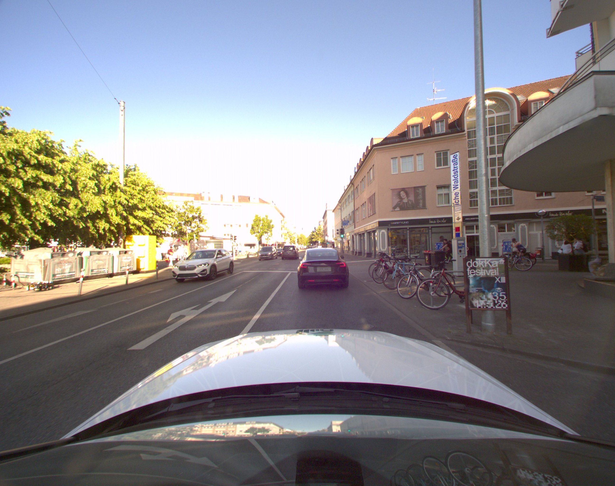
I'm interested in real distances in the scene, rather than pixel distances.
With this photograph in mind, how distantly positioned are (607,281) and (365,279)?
6.61 m

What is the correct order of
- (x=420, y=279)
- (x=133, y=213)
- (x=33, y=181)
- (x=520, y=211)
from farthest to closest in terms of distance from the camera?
(x=520, y=211)
(x=133, y=213)
(x=33, y=181)
(x=420, y=279)

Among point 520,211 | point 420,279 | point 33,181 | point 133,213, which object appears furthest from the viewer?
point 520,211

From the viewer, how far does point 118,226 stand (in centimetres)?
1399

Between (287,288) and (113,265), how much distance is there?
10.8 meters

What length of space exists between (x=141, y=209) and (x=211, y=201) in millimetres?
62404

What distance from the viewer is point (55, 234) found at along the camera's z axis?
12.4 metres

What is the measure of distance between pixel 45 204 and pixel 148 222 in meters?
6.61

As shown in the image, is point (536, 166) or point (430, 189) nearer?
point (536, 166)

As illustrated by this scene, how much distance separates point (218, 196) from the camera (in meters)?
76.4

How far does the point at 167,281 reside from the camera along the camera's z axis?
12024 mm

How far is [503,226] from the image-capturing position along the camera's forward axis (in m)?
22.0

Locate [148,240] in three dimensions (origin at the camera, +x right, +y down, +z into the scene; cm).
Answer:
(-1067, -7, 1508)

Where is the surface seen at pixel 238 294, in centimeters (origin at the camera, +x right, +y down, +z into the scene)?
(-239, 169, 752)

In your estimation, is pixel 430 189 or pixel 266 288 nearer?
pixel 266 288

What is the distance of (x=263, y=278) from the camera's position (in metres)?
11.1

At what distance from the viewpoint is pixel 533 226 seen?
61.2ft

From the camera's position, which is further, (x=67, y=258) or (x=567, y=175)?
(x=67, y=258)

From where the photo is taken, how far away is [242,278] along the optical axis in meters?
11.5

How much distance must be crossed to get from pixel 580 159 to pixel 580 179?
3.11 metres

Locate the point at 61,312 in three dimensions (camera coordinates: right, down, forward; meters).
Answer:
(-6.78, 1.90, 6.23)

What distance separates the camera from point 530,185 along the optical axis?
918cm

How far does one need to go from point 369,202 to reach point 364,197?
2.62 meters
